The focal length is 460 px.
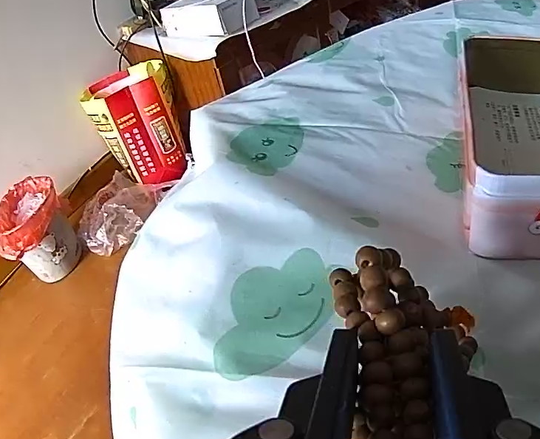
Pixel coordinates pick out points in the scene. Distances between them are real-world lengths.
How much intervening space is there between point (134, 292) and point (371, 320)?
0.155m

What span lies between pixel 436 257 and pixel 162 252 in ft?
0.459

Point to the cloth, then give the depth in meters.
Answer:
(275, 191), 0.230 meters

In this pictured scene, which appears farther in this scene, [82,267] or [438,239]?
[82,267]

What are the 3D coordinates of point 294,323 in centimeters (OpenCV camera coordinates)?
(0.9, 4.0, 17.6)

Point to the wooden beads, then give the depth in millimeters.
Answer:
(397, 405), 101 millimeters

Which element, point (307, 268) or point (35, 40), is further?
point (35, 40)

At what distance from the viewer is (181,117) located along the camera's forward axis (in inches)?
54.19

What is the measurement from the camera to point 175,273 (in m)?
0.220

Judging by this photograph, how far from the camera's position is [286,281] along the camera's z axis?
0.625 feet

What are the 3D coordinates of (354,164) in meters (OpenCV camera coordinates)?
(0.047, -0.031, 0.247)

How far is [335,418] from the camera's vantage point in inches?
3.12

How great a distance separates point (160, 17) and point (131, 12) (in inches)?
9.11

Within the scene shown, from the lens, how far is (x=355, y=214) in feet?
0.708

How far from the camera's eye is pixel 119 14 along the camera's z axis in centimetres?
126.8

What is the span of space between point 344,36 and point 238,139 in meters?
1.324

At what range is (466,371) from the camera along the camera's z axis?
8.8cm

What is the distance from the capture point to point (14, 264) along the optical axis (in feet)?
4.236

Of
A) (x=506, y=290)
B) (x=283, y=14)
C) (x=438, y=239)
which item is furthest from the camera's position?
(x=283, y=14)
